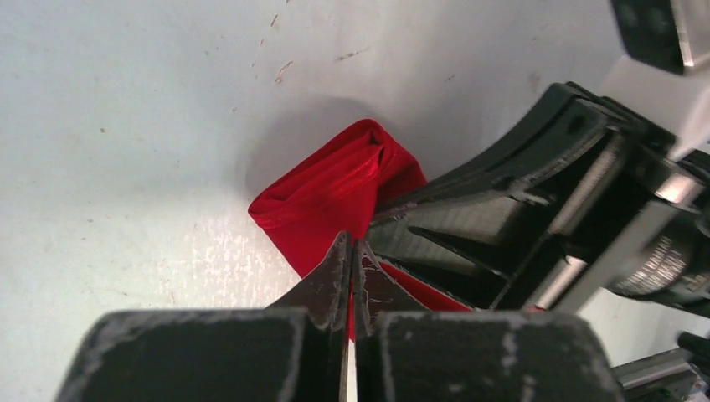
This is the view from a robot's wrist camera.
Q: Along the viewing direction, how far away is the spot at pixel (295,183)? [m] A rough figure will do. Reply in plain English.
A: Measured from the camera, the spot at pixel (295,183) is 0.17 metres away.
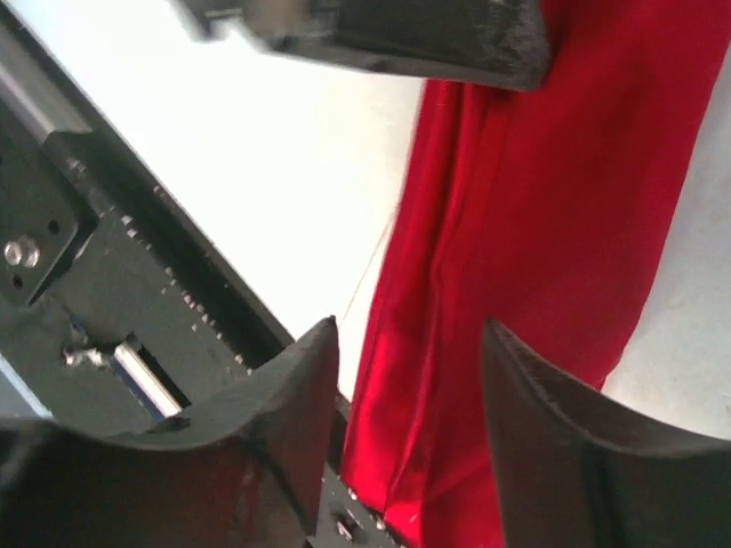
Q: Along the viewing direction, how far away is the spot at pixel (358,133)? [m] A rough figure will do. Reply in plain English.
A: Measured from the camera, the spot at pixel (358,133) is 0.18 metres away.
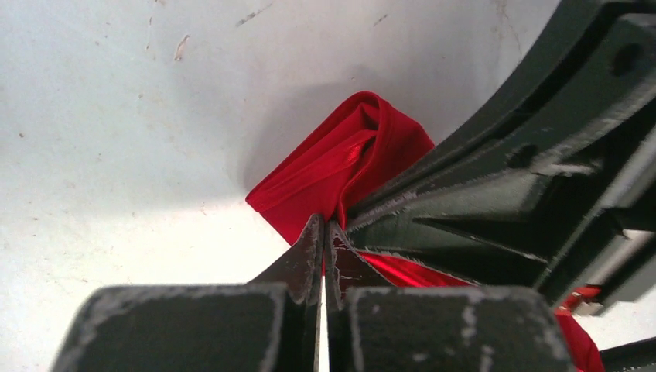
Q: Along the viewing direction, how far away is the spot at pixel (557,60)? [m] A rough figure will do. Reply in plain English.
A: Measured from the camera, the spot at pixel (557,60) is 0.10 metres away.
